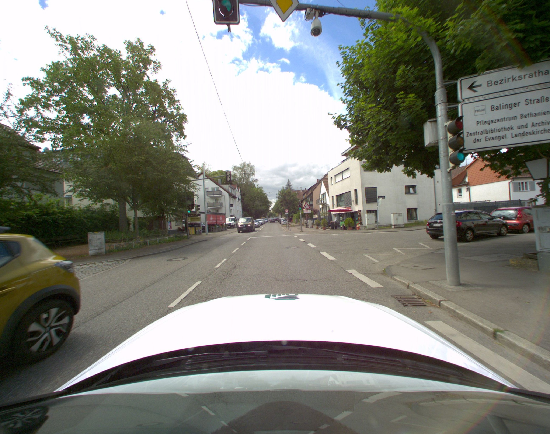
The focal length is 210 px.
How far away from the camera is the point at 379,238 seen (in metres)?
12.3

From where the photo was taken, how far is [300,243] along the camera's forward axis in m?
11.9

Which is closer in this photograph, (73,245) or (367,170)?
(73,245)

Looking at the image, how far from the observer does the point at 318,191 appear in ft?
170

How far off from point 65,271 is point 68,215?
1864 cm

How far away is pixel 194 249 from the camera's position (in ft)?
38.5

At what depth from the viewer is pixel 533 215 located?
174 inches

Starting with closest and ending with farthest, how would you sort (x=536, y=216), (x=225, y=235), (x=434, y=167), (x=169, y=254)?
(x=536, y=216) → (x=434, y=167) → (x=169, y=254) → (x=225, y=235)

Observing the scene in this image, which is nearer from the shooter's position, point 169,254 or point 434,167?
point 434,167

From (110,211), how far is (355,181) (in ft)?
86.0

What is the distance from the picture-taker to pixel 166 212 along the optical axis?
16.3 metres

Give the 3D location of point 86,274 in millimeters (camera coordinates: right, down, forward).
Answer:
(-2708, 810, 2891)

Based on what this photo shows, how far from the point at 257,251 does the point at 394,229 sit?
1464 cm

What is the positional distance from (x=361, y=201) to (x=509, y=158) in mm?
16498

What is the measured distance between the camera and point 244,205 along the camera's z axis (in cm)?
7348

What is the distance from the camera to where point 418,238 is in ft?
37.4

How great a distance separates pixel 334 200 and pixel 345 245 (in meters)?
19.1

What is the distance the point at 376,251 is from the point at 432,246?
2633mm

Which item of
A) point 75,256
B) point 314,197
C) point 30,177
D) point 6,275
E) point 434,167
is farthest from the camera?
point 314,197

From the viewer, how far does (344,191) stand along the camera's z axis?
25.8 metres

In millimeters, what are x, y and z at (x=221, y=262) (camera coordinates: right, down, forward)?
(-2094, 1702, 7547)

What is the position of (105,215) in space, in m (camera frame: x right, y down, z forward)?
(-16.91, -0.03, 20.05)

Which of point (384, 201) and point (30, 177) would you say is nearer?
point (30, 177)
